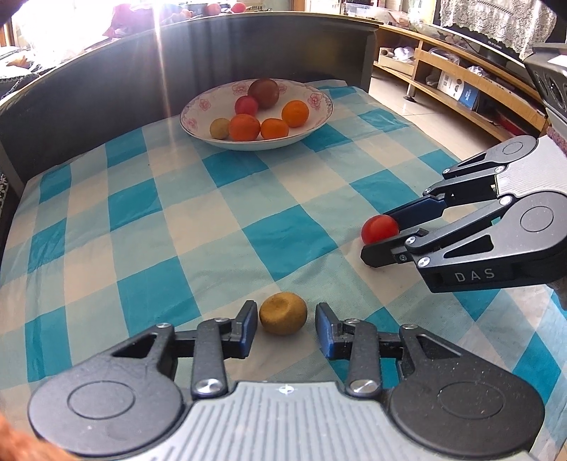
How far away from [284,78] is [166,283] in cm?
34.1

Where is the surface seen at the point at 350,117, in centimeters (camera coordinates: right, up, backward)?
(8.6, 16.9, -31.3)

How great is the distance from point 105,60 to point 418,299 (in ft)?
1.288

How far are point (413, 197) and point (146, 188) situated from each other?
0.849 feet

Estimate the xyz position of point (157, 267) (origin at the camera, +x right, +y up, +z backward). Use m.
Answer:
(-0.096, -0.016, -0.180)

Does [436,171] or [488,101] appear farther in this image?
[488,101]

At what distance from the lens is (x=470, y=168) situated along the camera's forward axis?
0.480 ft

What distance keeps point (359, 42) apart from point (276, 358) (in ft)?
1.538

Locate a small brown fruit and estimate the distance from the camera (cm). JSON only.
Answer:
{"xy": [282, 313], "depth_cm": 13.9}

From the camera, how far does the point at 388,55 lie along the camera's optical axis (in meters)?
1.063

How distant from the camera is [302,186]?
0.233 meters

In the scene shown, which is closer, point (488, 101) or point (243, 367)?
point (243, 367)

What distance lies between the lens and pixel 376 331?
9.4 cm

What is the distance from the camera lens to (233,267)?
18.3cm

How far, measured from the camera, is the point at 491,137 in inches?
37.53

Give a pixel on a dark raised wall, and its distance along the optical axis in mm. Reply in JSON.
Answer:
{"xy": [106, 92], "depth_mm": 226}

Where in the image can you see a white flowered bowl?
(315, 121)

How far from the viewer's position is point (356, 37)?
1.058ft

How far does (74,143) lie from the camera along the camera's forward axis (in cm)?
24.6

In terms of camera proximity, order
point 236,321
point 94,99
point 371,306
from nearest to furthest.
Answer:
point 236,321, point 371,306, point 94,99
